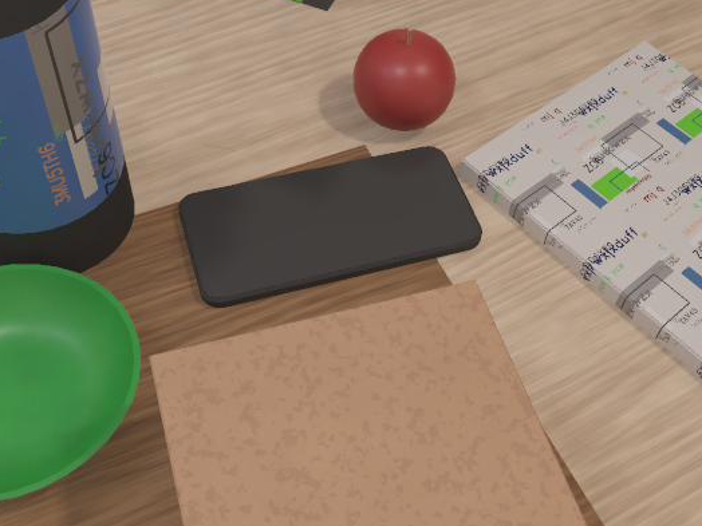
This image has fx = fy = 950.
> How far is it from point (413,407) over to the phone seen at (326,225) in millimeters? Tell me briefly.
Roughly 172 mm in a straight line.
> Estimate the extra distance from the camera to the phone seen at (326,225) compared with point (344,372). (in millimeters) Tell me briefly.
143 mm, approximately.
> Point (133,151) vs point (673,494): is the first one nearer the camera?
no
